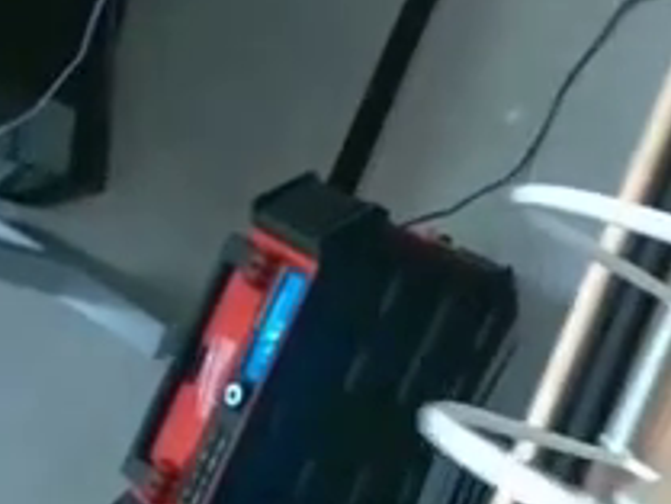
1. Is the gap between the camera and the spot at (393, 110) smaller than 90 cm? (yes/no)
No
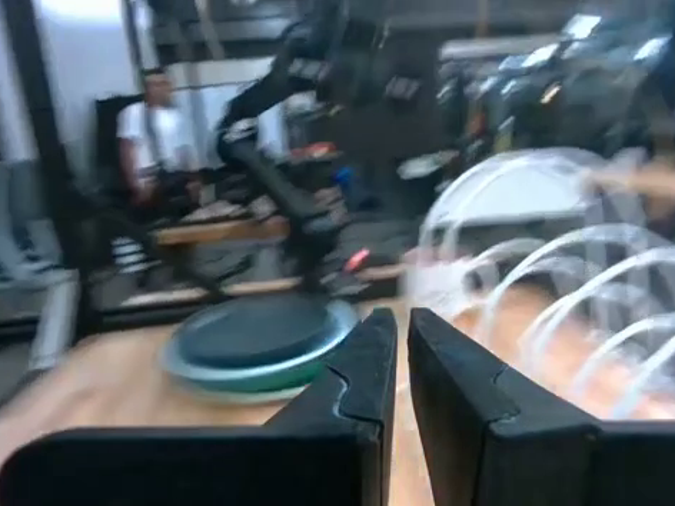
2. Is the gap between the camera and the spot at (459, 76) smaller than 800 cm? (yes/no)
Yes
